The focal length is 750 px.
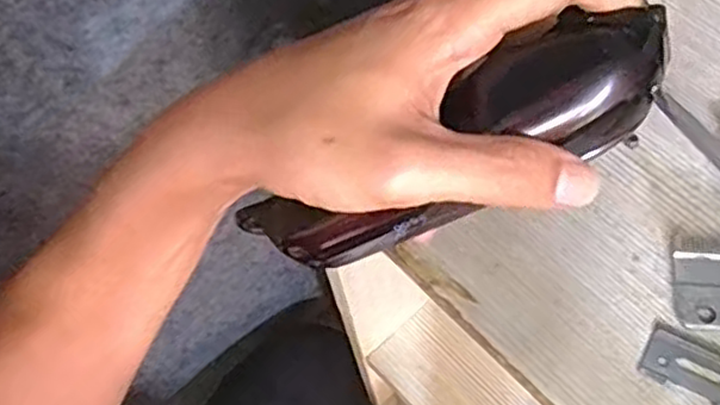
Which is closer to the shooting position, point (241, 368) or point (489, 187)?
point (489, 187)

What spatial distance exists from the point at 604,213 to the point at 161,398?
52.7 cm

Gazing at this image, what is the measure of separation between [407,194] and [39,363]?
177mm

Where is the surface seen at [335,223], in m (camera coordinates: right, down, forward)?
(-0.009, 0.008, 0.281)

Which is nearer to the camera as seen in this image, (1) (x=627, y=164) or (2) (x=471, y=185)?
(2) (x=471, y=185)

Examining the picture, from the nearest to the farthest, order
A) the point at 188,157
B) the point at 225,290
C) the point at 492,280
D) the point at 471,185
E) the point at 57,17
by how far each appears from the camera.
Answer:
1. the point at 471,185
2. the point at 188,157
3. the point at 492,280
4. the point at 57,17
5. the point at 225,290

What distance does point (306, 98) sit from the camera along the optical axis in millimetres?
254

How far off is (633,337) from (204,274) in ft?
1.386

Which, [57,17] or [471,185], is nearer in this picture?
[471,185]

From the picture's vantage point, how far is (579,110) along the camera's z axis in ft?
0.847

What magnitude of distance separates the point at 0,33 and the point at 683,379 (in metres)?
0.334

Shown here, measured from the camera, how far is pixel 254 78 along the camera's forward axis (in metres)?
0.267

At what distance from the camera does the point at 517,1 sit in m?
0.252

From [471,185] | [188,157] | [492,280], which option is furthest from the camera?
[492,280]

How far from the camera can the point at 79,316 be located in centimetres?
30.2

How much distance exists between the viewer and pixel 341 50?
25.8 cm

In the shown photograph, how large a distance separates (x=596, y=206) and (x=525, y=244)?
3.5 cm

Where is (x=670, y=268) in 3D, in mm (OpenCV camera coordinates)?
(122, 26, 289)

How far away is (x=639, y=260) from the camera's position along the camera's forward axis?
0.293m

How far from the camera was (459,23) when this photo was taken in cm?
25.3

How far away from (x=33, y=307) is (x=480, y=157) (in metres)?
0.189

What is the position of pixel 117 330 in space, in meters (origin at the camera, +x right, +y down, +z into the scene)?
(-0.101, 0.054, 0.317)

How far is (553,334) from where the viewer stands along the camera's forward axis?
284 mm
